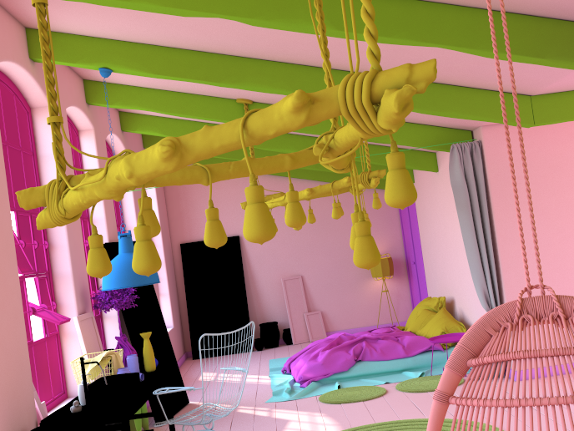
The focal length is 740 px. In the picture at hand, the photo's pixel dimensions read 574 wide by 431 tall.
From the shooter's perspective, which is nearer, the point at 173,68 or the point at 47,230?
the point at 173,68

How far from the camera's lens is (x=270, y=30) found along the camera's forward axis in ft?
19.1

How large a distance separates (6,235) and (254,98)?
12.6 feet

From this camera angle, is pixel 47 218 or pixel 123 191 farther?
pixel 47 218

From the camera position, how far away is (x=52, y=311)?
6.74 m

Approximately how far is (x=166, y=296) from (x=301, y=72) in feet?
24.4

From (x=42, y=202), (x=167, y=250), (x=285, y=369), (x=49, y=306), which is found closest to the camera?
(x=42, y=202)

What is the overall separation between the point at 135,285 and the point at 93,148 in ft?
10.1

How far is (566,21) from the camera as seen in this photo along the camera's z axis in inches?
187

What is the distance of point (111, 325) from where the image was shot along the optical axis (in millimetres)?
8892

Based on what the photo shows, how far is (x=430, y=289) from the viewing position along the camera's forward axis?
489 inches

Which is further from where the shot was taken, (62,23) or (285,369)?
(285,369)

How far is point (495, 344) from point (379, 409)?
5929 millimetres

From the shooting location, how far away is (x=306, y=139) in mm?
10769

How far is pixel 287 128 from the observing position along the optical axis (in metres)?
2.19

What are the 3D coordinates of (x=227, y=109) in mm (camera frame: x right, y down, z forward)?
(-702, -1242, 8752)

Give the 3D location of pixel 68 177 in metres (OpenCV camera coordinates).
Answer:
(-0.92, -0.16, 3.14)

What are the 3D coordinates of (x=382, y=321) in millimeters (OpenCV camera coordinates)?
(1862, 2074, 14357)

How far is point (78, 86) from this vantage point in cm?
848

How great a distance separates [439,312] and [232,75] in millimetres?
5282

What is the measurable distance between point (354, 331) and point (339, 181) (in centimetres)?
709

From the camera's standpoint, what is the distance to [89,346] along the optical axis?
23.4 ft

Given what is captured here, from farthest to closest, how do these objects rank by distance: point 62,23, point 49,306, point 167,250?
point 167,250 > point 49,306 > point 62,23
